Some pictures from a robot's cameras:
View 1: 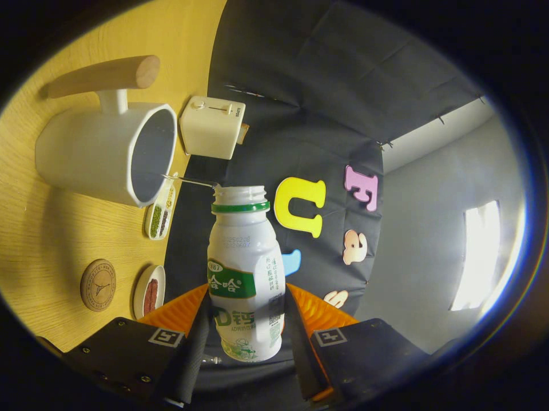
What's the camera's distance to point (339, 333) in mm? 64 millimeters
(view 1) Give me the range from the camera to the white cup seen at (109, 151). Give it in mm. 66 millimeters
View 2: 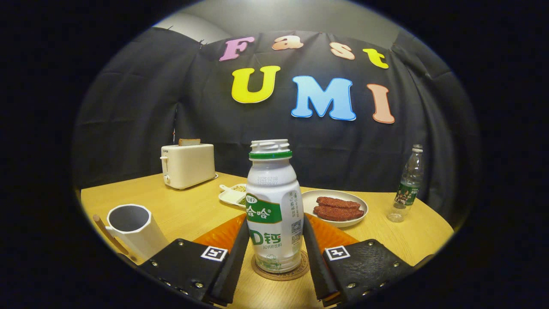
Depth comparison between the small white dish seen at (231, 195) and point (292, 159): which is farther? point (292, 159)
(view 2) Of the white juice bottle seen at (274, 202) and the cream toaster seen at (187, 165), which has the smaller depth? the white juice bottle
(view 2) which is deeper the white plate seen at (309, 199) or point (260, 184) the white plate seen at (309, 199)
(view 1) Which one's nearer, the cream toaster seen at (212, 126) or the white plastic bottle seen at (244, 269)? the white plastic bottle
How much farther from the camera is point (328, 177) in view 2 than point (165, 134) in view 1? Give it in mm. 526 millimeters
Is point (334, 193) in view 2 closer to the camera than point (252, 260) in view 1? no
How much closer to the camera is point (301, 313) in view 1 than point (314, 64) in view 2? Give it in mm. 509 millimeters
